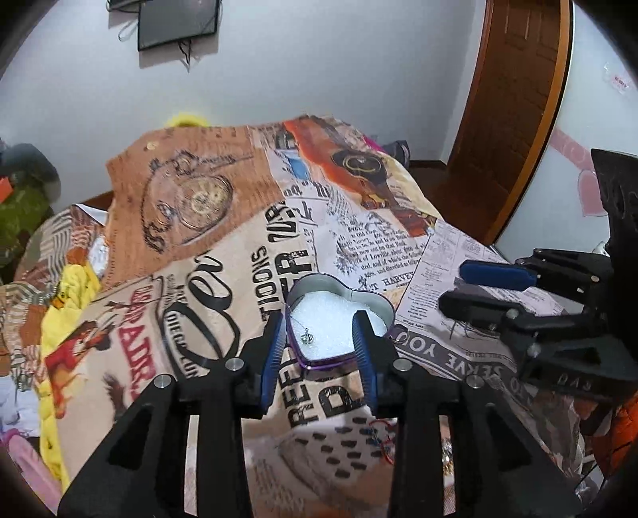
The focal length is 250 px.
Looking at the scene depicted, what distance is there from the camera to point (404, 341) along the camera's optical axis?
8.74 inches

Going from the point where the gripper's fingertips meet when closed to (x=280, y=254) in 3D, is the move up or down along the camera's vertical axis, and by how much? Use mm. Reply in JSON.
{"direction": "up", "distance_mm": 37}

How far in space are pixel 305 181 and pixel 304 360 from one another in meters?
0.35

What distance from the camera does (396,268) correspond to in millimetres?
295

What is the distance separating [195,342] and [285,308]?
0.10 m

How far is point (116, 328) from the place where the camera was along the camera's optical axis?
191 millimetres

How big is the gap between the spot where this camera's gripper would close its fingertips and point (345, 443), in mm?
107

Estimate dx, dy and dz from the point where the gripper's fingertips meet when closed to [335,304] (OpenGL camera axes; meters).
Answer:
(0.016, -0.012, -0.105)

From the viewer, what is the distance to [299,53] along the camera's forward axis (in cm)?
97.4

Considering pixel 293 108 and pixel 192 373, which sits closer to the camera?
pixel 192 373

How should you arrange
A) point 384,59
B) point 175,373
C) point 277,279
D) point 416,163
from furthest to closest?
point 416,163 > point 384,59 > point 277,279 > point 175,373

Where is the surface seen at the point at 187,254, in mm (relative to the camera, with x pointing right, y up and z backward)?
(-237, 4, -396)

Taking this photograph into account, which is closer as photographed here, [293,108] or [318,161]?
[318,161]

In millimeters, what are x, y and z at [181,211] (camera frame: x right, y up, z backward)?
(-277, 90, -431)

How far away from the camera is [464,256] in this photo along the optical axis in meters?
0.32

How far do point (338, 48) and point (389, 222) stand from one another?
1.30 metres

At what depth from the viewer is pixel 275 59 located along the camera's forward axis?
958 mm

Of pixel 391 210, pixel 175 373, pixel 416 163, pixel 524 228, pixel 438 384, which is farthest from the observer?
pixel 416 163

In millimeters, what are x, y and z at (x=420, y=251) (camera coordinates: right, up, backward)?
(141, 7, -323)

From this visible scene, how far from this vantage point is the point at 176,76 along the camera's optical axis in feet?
2.64

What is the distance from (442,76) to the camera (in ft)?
4.31

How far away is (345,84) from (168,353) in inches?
60.91

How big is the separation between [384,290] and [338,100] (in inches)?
55.64

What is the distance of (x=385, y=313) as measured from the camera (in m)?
0.22

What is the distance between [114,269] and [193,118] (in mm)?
1024

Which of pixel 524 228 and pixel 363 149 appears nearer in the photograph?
pixel 363 149

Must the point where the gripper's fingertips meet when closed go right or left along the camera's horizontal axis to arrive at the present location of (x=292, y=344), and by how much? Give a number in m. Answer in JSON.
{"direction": "left", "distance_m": 0.022}
